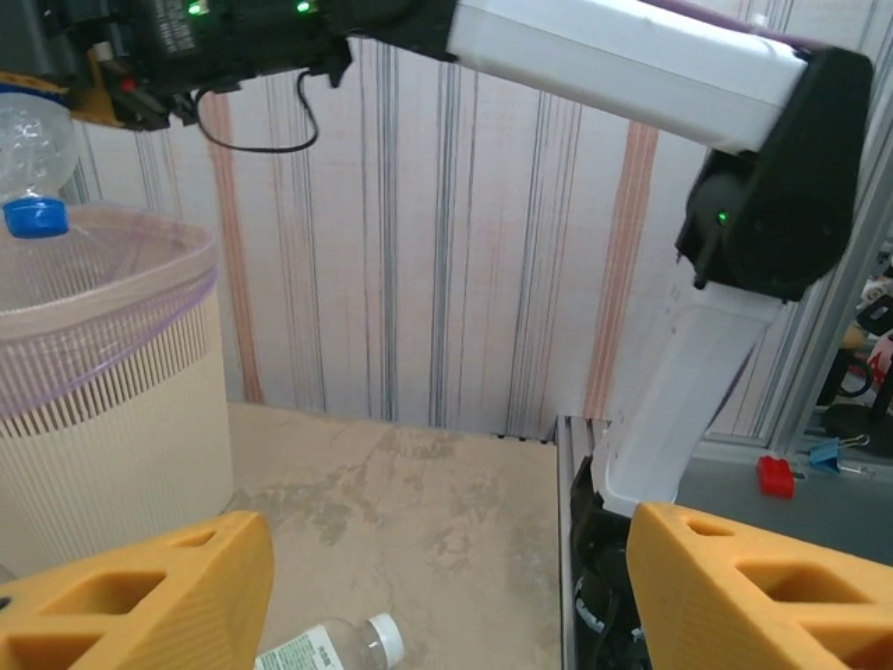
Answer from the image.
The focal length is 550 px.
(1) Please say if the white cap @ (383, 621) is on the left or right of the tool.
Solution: left
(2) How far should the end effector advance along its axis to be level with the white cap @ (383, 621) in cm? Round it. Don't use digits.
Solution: twenty-two centimetres
